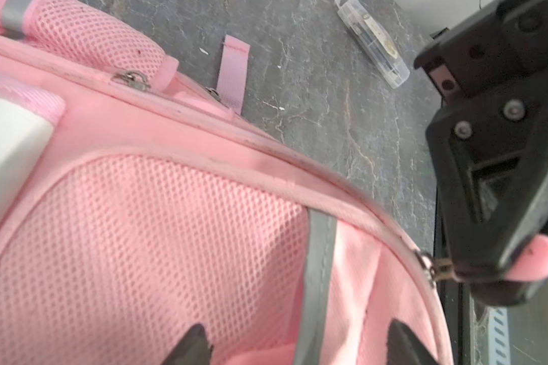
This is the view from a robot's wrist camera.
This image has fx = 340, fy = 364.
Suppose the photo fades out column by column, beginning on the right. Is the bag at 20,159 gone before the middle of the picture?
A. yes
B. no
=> B. no
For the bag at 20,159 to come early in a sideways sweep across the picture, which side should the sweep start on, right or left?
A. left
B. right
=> A. left
